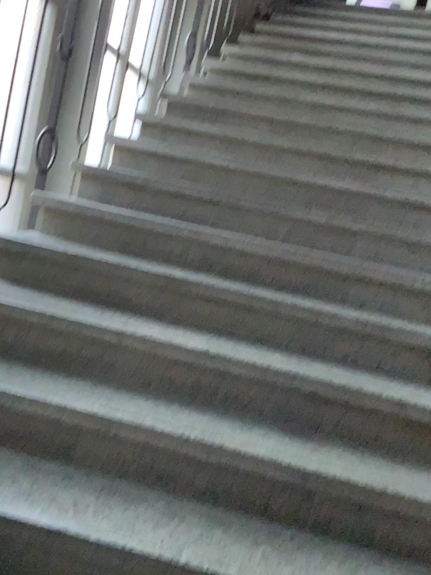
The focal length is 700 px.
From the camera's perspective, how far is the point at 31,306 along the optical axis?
213 cm

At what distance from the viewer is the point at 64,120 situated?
3.04 m

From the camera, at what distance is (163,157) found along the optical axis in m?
3.40

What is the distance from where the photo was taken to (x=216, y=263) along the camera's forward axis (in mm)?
2597

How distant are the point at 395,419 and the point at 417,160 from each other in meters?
1.83

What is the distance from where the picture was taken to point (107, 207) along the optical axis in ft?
9.21

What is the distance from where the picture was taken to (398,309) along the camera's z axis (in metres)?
2.50

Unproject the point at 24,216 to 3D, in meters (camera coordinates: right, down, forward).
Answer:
(-0.75, -0.28, 2.73)

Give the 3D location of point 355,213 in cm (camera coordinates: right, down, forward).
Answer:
(59, -31, 299)

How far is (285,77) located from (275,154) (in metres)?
1.12

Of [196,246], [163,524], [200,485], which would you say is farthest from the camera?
[196,246]

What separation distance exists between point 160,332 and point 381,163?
1.77 m

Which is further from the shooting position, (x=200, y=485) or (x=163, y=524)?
(x=200, y=485)

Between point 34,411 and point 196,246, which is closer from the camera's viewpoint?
point 34,411

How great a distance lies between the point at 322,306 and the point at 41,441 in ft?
3.48

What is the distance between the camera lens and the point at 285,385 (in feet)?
6.62

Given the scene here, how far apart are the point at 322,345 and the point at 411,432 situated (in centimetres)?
42

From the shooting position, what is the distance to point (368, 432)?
1.98 meters

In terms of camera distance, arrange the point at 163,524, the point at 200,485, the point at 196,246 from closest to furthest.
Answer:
the point at 163,524
the point at 200,485
the point at 196,246

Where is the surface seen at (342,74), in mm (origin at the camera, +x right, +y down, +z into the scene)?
(789, -1328, 4407)

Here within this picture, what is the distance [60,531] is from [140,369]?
65cm

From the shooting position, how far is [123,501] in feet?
5.46
